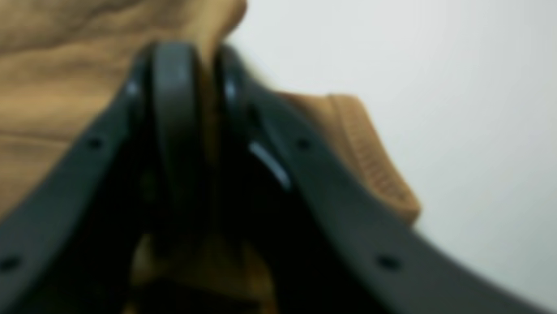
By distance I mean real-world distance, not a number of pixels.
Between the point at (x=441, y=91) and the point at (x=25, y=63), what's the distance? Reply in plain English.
The real-world distance between the point at (x=441, y=91) and the point at (x=25, y=63) is approximately 0.141 metres.

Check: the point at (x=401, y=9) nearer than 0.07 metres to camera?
Nope.

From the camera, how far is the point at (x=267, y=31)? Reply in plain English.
The depth of the point at (x=267, y=31) is 0.159 metres.

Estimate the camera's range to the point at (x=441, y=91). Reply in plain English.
The point at (x=441, y=91) lies at roughly 0.166 metres from the camera.

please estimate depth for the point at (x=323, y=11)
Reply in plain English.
The point at (x=323, y=11) lies at roughly 0.164 metres from the camera.

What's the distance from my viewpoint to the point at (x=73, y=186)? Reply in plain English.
The depth of the point at (x=73, y=186) is 0.070 metres.

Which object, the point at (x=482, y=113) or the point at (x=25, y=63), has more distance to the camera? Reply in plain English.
Measured from the camera, the farther of the point at (x=482, y=113) and the point at (x=25, y=63) is the point at (x=482, y=113).

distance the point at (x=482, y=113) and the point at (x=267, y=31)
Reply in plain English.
The segment joining the point at (x=482, y=113) and the point at (x=267, y=31) has a length of 0.080 metres.

